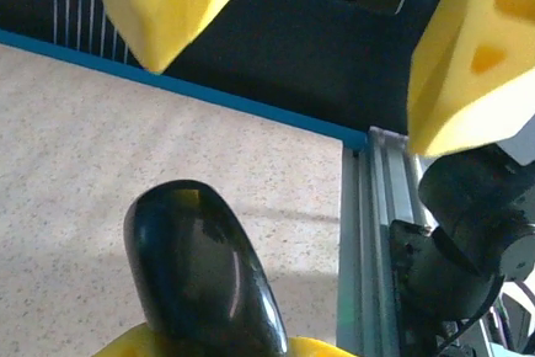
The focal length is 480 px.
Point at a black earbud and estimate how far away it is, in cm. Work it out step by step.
Pixel: (212, 313)
Opposite edges: (155, 333), (272, 294)
Size in pixels = √((272 - 155)² + (333 - 294)²) = 123 px
Real size ≈ 1.8 cm
Distance from the camera = focal length · real size / size in pixels = 480 · 1.8 / 123 = 7.0 cm
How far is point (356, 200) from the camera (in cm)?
55.1
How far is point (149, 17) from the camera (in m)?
0.088
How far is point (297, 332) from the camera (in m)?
0.363
